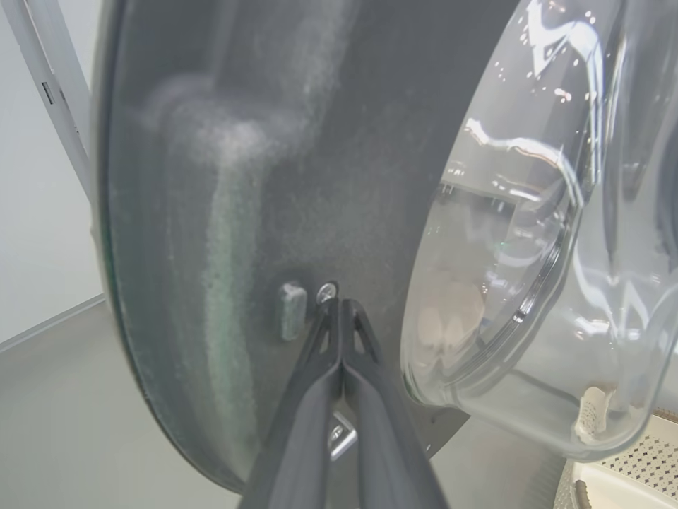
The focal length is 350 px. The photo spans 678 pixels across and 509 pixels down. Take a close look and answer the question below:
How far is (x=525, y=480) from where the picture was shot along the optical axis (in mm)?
434

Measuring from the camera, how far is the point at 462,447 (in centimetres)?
46.6

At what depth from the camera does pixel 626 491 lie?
40.8cm

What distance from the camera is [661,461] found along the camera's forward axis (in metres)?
0.379

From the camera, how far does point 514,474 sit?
1.443ft

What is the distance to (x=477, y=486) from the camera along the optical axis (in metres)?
0.428

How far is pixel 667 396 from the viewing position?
1.228ft

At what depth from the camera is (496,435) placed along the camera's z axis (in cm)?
47.8
